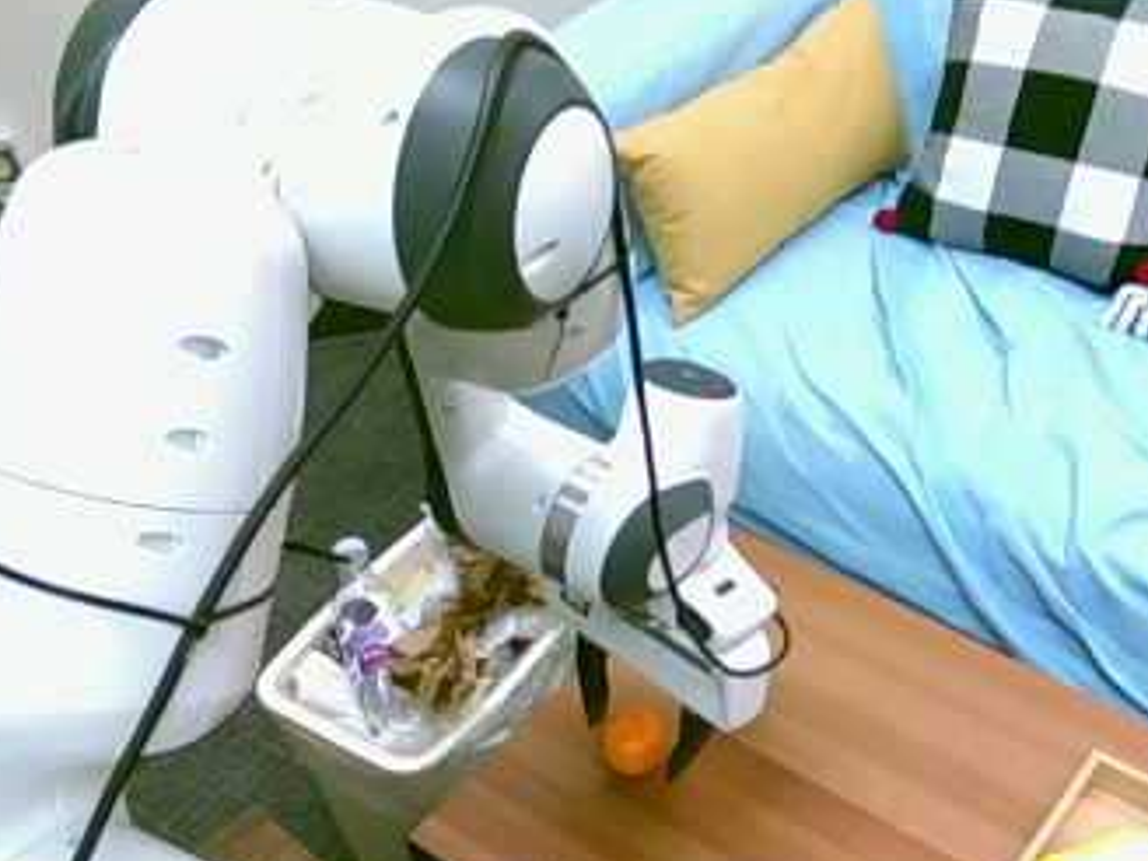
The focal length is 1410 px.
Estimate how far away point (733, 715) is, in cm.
104.0
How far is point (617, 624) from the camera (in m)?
1.084
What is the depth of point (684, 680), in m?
1.061
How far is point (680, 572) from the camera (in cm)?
91.0
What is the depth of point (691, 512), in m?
0.897
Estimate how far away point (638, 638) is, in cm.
107.5
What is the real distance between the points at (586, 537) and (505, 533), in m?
0.059
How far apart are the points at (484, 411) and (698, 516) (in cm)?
15.4
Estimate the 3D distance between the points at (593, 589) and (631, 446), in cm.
9.6
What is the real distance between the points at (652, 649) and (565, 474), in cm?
21.3
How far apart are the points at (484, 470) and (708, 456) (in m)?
0.146
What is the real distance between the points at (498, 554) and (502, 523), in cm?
2.9
